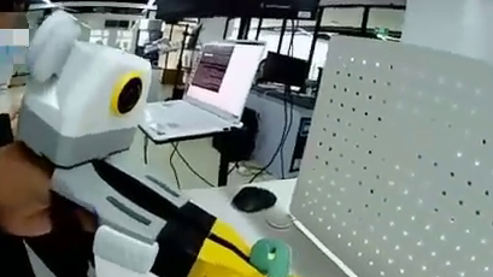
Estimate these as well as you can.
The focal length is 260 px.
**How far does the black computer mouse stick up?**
It stands 22 mm high.

